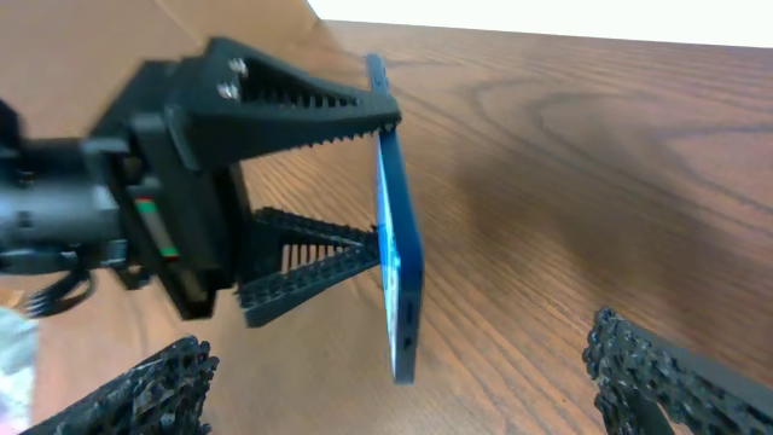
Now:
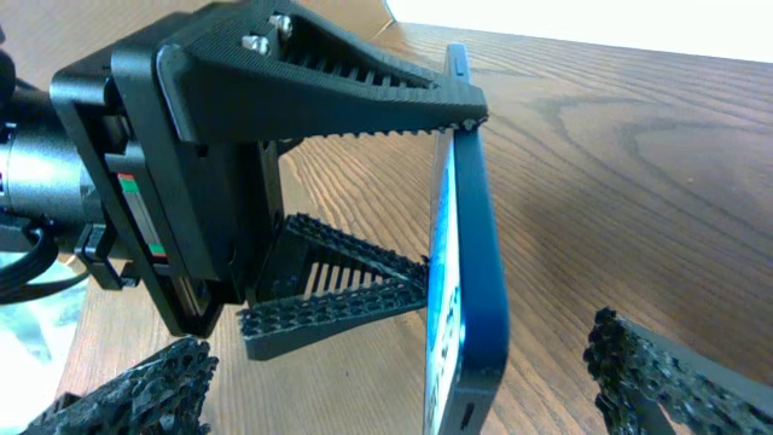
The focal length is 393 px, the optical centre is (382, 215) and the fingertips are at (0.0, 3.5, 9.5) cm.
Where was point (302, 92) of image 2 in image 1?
[268, 123]
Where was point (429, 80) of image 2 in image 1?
[356, 97]
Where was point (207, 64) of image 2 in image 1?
[201, 117]
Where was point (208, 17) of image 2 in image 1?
[187, 75]
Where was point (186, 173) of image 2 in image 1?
[191, 191]
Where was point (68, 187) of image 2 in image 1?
[90, 215]
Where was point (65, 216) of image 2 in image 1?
[90, 238]
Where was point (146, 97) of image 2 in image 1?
[161, 144]
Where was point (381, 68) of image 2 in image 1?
[318, 91]
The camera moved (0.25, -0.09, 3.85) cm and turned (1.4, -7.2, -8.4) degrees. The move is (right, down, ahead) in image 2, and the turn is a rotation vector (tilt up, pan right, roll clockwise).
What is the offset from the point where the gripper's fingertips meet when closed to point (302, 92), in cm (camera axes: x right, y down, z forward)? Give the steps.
In image 1: (268, 123)
Lens distortion: small
Corrected for the turn = (268, 123) rotated by (-1.4, 7.2, 8.4) degrees = (334, 124)
Disparity in x = 334 − 302 = 32 px
Pixels from centre = 334 − 382 = -48 px
Depth = (focal length × move right − pixels from centre × move ahead) ÷ disparity = (393 × 0.25 − (-48) × 3.85) ÷ 32 = (98.25 − (-184.8)) ÷ 32 = 283.05 ÷ 32 = 8.8 cm
Right of the camera = (x − centre x) × depth ÷ focal length = (302 − 382) × 8.8 ÷ 393 = -1.8 cm
Down from the camera = (y − centre y) × depth ÷ focal length = (92 − 215) × 8.8 ÷ 393 = -2.8 cm
Offset = (right, down, depth) − fingertips = (-1.8, -2.8, 8.8) − (0.0, 3.5, 9.5) = (-1.8, -6.3, -0.7) cm
Between the fingers? no
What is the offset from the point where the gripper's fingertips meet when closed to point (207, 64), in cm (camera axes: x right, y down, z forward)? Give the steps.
In image 1: (201, 117)
Lens distortion: small
Corrected for the turn = (201, 117) rotated by (-1.4, 7.2, 8.4) degrees = (273, 111)
Disparity in x = 273 − 207 = 66 px
Pixels from centre = 273 − 382 = -109 px
Depth = (focal length × move right − pixels from centre × move ahead) ÷ disparity = (393 × 0.25 − (-109) × 3.85) ÷ 66 = (98.25 − (-419.65)) ÷ 66 = 517.9 ÷ 66 = 7.8 cm
Right of the camera = (x − centre x) × depth ÷ focal length = (207 − 382) × 7.8 ÷ 393 = -3.5 cm
Down from the camera = (y − centre y) × depth ÷ focal length = (64 − 215) × 7.8 ÷ 393 = -3.0 cm
Offset = (right, down, depth) − fingertips = (-3.5, -3.0, 7.8) − (0.0, 3.5, 9.5) = (-3.5, -6.5, -1.7) cm
Between the fingers? no
